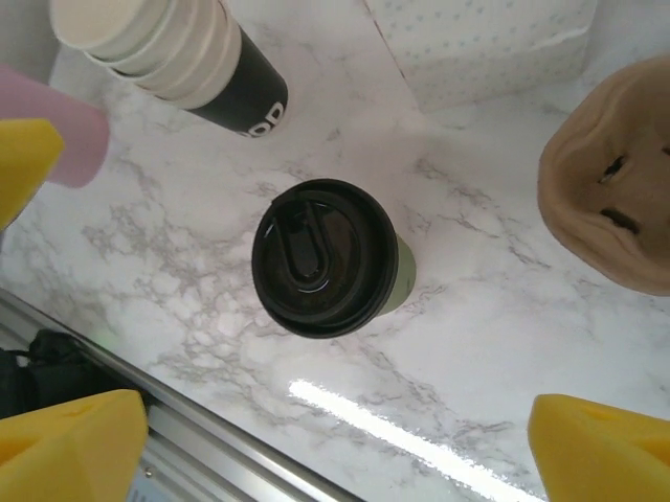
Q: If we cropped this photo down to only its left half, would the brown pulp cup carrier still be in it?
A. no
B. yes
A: A
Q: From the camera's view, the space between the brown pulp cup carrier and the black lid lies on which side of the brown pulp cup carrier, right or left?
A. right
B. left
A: B
